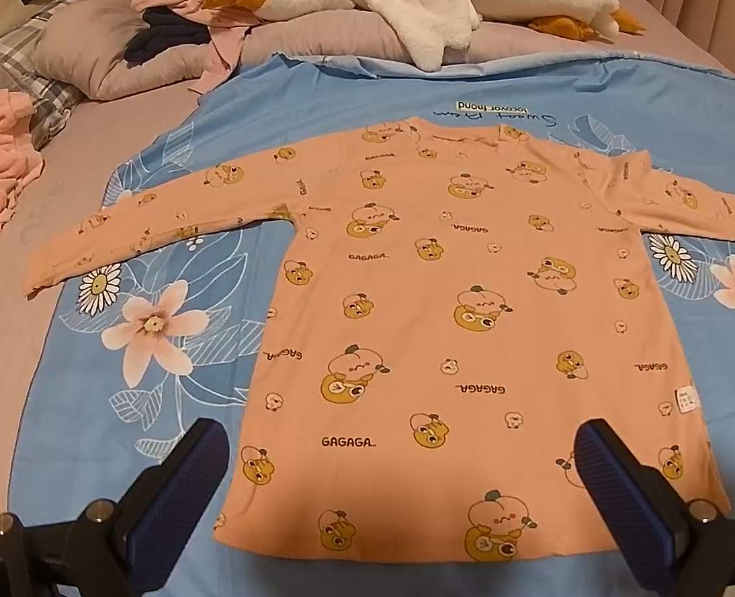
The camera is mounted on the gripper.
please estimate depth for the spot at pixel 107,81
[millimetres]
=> 622mm
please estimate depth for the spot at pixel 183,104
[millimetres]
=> 590mm
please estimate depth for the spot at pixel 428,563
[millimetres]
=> 207mm
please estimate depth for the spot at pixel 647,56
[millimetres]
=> 524mm
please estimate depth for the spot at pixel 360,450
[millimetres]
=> 252mm
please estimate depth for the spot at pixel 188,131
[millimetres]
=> 490mm
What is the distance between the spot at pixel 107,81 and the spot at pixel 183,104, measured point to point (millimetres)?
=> 242mm
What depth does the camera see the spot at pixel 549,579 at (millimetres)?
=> 191mm
